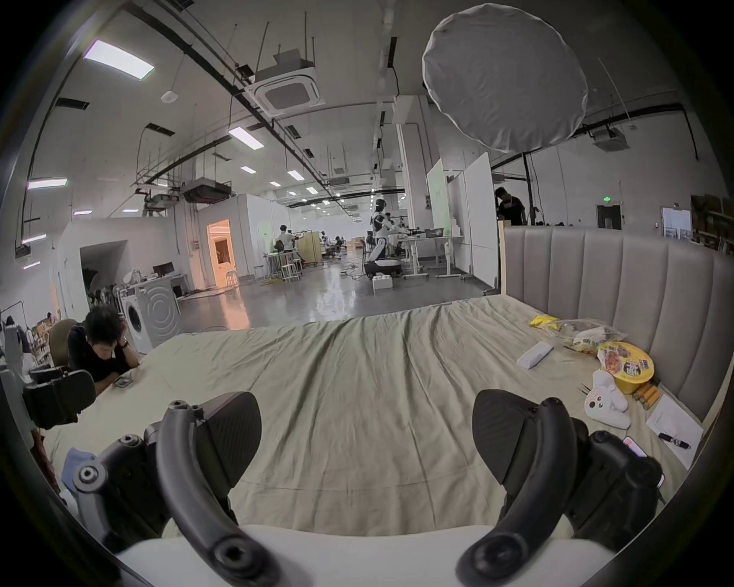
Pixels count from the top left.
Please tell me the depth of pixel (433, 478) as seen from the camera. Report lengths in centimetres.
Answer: roughly 25 cm
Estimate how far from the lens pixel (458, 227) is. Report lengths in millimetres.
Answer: roughly 3375 mm
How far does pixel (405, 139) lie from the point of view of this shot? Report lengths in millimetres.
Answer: roughly 5023 mm
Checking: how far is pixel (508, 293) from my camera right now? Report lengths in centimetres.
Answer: roughly 95 cm
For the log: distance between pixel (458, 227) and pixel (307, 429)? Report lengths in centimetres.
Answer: roughly 370 cm
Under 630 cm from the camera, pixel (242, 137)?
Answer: yes
